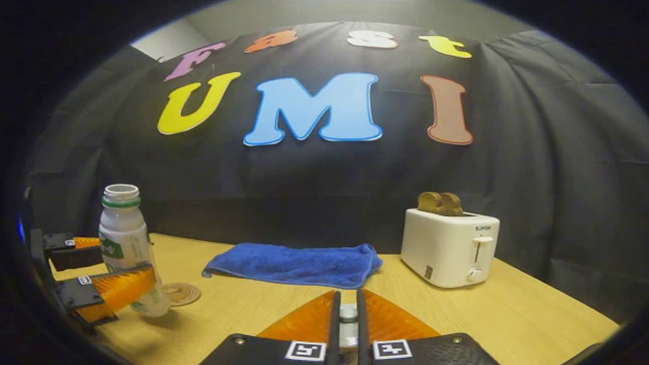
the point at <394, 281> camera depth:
36.1 cm
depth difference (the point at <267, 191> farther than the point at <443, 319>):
36.4 cm
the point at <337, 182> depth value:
54.6 cm
